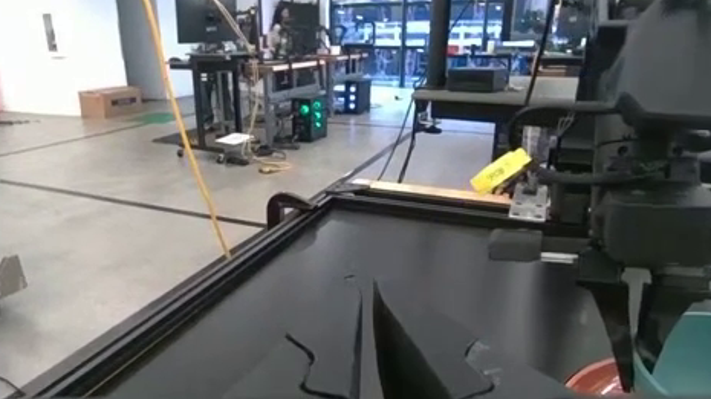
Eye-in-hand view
<question>is the spot at pixel 563,231 more distant from the lens than the spot at pixel 170,257</question>
<answer>no</answer>
<question>Say which is nearer to the lens: the spot at pixel 312,176 or the spot at pixel 367,214.</question>
<answer>the spot at pixel 367,214</answer>
<question>How far does the spot at pixel 312,176 sit from the spot at pixel 49,155?</question>
<answer>around 2.9 m</answer>
<question>Let me know the depth of the spot at pixel 254,277.</question>
<answer>around 0.6 m</answer>
<question>Work out which of the spot at pixel 49,155 and the spot at pixel 81,217 is closer to the camera.</question>
<answer>the spot at pixel 81,217</answer>
<question>What distance separates the spot at pixel 81,217 from the spot at pixel 367,214?</question>
<answer>around 3.2 m</answer>
